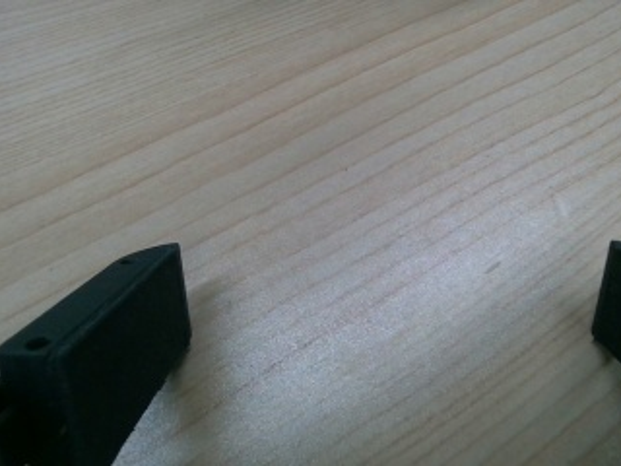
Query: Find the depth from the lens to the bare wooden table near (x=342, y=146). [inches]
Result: About 5.4 in from the camera.
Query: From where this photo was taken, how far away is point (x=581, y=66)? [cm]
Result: 14.7 cm or so.
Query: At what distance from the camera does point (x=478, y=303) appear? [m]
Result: 0.115 m or so.
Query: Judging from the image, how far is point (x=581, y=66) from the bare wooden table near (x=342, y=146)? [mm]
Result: ~96 mm
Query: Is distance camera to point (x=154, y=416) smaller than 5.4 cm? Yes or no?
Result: No.
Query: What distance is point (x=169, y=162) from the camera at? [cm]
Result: 13.7 cm, roughly.
